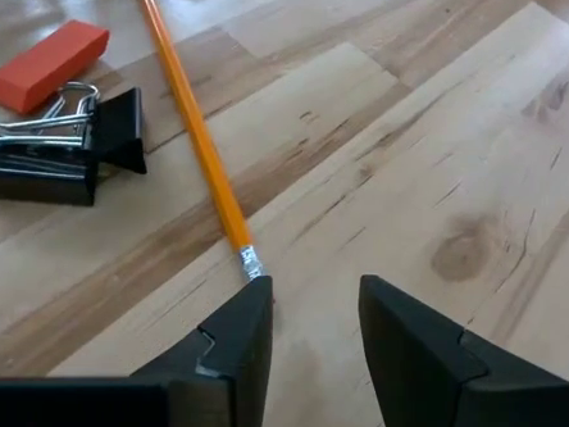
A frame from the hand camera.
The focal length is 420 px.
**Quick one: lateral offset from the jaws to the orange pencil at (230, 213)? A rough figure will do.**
3 cm to the left

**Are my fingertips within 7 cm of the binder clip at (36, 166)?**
no

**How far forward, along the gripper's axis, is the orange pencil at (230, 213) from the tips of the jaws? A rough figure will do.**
approx. 4 cm

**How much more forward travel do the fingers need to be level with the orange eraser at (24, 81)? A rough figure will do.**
approx. 6 cm

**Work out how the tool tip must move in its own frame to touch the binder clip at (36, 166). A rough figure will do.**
9 cm to the left / 3 cm up / 3 cm forward

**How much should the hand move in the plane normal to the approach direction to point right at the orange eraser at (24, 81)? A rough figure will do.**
10 cm to the left / 5 cm up

